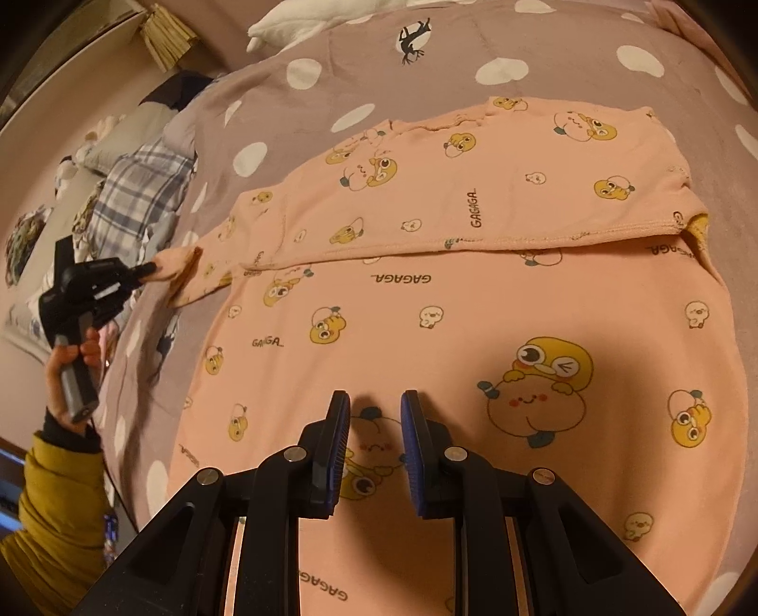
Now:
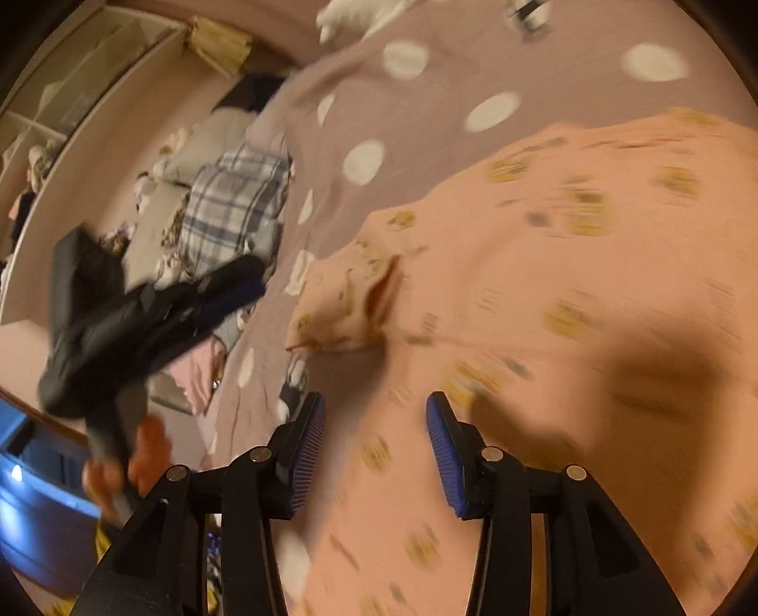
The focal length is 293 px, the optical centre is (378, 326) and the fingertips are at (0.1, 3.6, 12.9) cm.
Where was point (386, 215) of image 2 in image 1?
[252, 194]
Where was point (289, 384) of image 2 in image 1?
[164, 336]
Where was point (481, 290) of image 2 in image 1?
[296, 231]
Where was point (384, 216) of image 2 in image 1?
[250, 195]
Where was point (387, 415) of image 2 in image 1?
[222, 328]
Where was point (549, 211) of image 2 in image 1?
[355, 175]
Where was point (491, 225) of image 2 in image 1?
[316, 190]
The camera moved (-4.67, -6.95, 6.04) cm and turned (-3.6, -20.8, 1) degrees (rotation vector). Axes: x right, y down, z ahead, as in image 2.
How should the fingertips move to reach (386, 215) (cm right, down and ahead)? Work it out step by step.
Same point in image 1: (252, 194)
Lens distortion: too large to triangulate
Depth ≈ 26.5 cm
Right of the camera ≈ 0.8 cm
Down from the camera ≈ -10.6 cm
From the fingertips = (right, down, depth) - fingertips = (0.8, -10.6, 26.5) - (0.1, 3.6, 12.9) = (0.7, -14.2, 13.6) cm
Would closing now pinch that exact spot? no
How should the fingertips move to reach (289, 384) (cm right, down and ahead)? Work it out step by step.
Same point in image 1: (164, 336)
Lens distortion: large, but it has little effect on this depth
Without the rotation = (164, 336) rotated by (3.6, 20.8, -1) degrees = (298, 320)
Shift in y = 320 - 384 = -64 px
Pixels from centre = 320 - 326 = -6 px
Depth = (focal length × move down - pixels from centre × move ahead) / shift = (293 × (-6.95) - (-6) × 6.04) / (-64) = (-2036.35 - (-36.24)) / (-64) = -2000.11 / (-64) = 31.3 cm
Right of the camera ≈ -9.9 cm
Down from the camera ≈ 6.4 cm
From the fingertips = (right, down, depth) - fingertips = (-9.9, 6.4, 31.3) - (0.1, 3.6, 12.9) = (-10.0, 2.8, 18.4) cm
Would closing now pinch that exact spot? no
